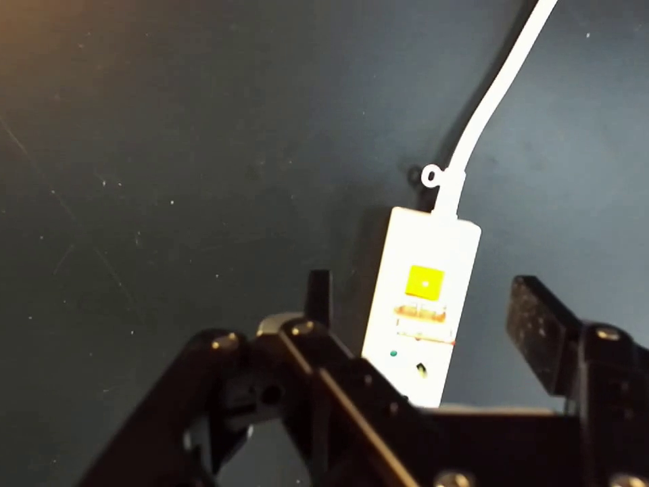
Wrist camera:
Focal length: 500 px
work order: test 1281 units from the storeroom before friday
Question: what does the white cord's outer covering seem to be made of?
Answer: it looks like flexible plastic or rubber.

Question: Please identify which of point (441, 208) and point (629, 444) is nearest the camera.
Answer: Point (629, 444)

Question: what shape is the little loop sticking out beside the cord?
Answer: a small round ring

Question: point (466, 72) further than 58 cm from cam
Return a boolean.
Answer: False

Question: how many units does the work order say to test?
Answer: it says to test 1281 units.

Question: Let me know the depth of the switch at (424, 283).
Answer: 32.0 cm

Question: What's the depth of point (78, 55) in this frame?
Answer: 31.7 cm

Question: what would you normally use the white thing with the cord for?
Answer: it looks like a power strip, so it's for plugging in devices and giving them power.

